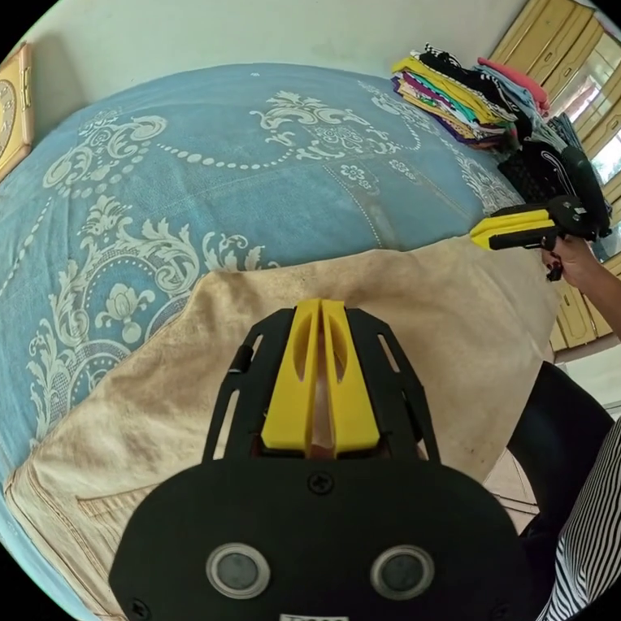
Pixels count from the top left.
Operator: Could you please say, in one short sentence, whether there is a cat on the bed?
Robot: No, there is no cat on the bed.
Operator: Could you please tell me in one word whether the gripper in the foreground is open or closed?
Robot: Closed
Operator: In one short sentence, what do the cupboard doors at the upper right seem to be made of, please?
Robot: They seem to be made of wood.
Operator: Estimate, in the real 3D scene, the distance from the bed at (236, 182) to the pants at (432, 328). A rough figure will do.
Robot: My estimate is 48 cm.
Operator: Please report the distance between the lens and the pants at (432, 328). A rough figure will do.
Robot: Estimated at 36 cm.
